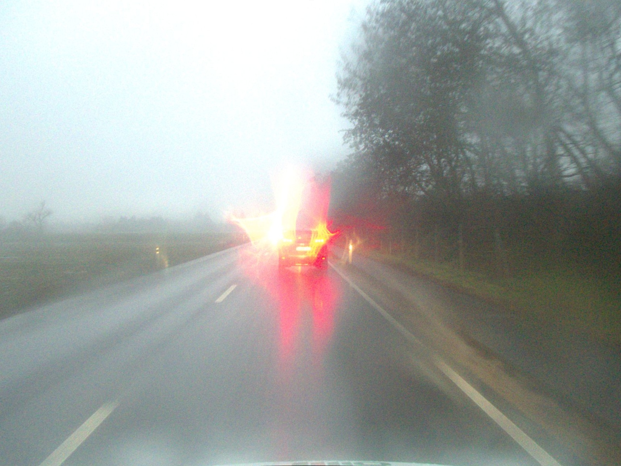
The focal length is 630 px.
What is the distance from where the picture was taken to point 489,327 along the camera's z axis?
442 inches

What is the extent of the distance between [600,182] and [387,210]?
1513 inches

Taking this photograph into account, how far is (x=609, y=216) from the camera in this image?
1527 cm

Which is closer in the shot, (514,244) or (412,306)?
(412,306)

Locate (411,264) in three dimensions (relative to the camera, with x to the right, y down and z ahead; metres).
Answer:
(4.91, 1.44, 30.30)

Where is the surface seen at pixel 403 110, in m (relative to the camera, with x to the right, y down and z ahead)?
(3.59, -4.46, 24.04)

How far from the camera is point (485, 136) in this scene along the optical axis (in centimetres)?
2295

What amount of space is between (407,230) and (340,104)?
20142 mm

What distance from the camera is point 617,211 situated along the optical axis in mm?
14636

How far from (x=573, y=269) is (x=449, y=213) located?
17301 mm

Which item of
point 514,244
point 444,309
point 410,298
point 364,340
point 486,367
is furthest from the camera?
point 514,244

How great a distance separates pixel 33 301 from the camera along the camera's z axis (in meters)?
14.9

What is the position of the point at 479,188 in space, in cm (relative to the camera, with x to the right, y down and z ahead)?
(796, -200, 2946)

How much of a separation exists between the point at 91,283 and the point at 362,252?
13409mm

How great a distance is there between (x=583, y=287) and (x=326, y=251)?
8936 millimetres

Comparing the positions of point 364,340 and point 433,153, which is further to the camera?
point 433,153

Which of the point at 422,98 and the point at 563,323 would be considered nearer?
the point at 563,323

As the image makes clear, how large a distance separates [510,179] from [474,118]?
13.5 feet

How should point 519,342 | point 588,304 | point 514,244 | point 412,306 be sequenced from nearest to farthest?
1. point 519,342
2. point 412,306
3. point 588,304
4. point 514,244

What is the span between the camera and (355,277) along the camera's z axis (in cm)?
2124

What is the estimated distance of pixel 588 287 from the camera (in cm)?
1442

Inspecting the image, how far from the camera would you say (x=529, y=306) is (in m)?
14.4

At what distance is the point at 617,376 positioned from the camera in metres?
7.66
